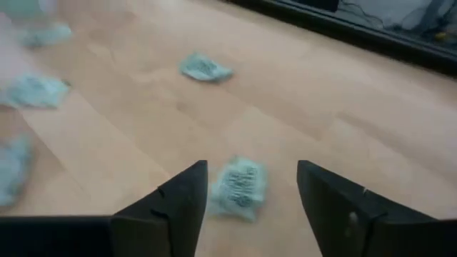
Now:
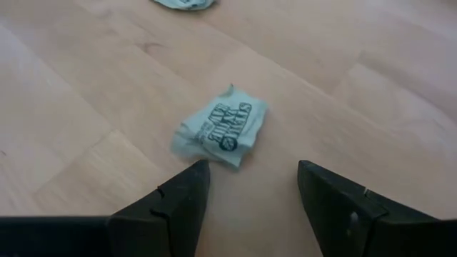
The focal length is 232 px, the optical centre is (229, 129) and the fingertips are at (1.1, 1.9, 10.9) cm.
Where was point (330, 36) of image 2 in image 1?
[315, 98]
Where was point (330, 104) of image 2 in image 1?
[318, 148]
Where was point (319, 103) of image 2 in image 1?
[309, 147]
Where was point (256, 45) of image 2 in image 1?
[261, 106]
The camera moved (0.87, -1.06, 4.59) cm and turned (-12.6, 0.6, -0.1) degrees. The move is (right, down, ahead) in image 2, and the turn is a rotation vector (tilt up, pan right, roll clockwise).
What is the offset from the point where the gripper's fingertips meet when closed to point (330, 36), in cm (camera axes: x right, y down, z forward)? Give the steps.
Match in image 1: (315, 98)
Lens distortion: small, but there's too little parallax to triangulate reliably
Depth ≈ 15.5 cm
Right of the camera = (x - centre x) × depth / focal length = (330 - 229) × 15.5 / 232 = 6.7 cm
Down from the camera = (y - centre y) × depth / focal length = (36 - 129) × 15.5 / 232 = -6.2 cm
Offset = (right, down, depth) - fingertips = (6.7, -6.2, 15.5) - (1.1, 1.9, 10.9) = (5.6, -8.1, 4.6) cm
Between the fingers? no
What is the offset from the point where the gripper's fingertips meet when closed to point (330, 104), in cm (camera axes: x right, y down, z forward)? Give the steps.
Match in image 1: (318, 148)
Lens distortion: small, but there's too little parallax to triangulate reliably
Depth ≈ 12.8 cm
Right of the camera = (x - centre x) × depth / focal length = (330 - 229) × 12.8 / 232 = 5.6 cm
Down from the camera = (y - centre y) × depth / focal length = (104 - 129) × 12.8 / 232 = -1.4 cm
Offset = (right, down, depth) - fingertips = (5.6, -1.4, 12.8) - (1.1, 1.9, 10.9) = (4.5, -3.3, 1.9) cm
Between the fingers? no
